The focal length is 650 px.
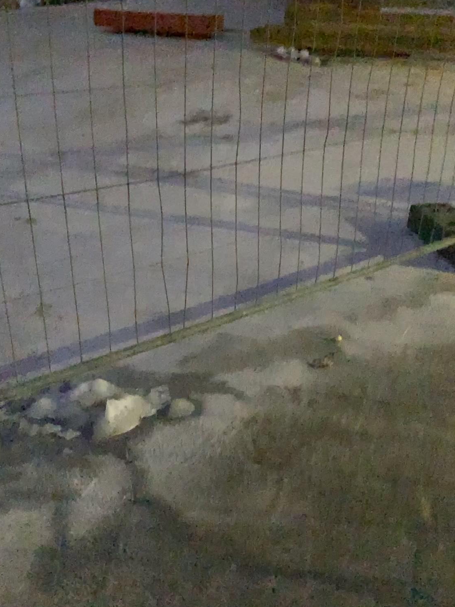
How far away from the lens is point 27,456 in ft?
6.47

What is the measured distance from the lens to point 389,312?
2787 mm

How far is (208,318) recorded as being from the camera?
2.72 m

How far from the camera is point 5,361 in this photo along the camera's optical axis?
2369mm

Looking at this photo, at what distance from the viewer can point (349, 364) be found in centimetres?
244

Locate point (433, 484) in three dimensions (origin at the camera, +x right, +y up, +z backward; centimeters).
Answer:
(59, -52, -191)

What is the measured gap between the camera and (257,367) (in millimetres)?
2416

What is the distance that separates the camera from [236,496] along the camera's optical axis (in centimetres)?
185

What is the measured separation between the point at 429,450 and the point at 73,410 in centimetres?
114

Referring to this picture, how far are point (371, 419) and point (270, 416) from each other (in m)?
0.33

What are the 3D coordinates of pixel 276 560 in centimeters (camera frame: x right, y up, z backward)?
(12, -65, -167)

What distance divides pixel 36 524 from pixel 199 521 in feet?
1.42

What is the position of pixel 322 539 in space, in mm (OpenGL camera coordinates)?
(247, -613, -1729)

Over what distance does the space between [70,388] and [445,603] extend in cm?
133

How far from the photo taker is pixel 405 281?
9.93 feet

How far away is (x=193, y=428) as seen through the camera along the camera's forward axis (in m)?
2.10

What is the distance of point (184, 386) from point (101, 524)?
649 millimetres

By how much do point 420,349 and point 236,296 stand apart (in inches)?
31.6
